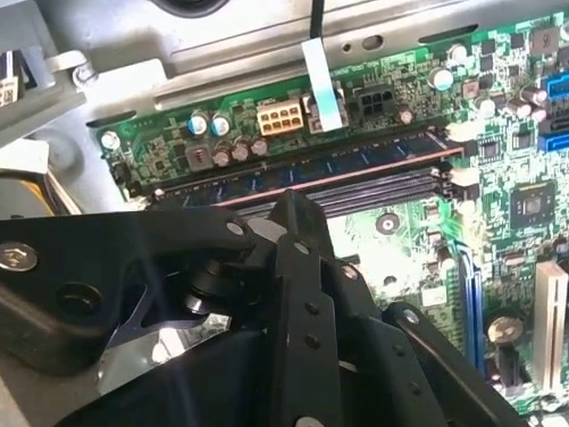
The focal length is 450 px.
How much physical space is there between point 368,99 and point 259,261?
105 mm

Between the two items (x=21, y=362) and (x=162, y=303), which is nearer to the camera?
(x=21, y=362)

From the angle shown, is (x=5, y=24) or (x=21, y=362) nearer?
(x=21, y=362)

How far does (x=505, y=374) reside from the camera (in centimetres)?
26.4

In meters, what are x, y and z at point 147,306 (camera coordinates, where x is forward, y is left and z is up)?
(0.096, 0.030, -0.020)

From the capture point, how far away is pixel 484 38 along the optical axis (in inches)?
7.46

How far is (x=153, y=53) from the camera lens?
20.4 centimetres

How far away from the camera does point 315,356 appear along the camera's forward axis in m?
0.077

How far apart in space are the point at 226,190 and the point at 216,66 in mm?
57

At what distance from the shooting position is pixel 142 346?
8.73 inches

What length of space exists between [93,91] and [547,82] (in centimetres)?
19.7

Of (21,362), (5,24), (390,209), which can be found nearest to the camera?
(21,362)

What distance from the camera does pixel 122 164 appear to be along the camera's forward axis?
0.692 feet

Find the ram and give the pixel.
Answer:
(306,166)

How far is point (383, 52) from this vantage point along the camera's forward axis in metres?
0.199

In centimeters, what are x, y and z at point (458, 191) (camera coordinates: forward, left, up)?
(20.1, -7.7, 1.0)

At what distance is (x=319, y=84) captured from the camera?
180mm

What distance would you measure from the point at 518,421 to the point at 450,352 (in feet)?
0.067
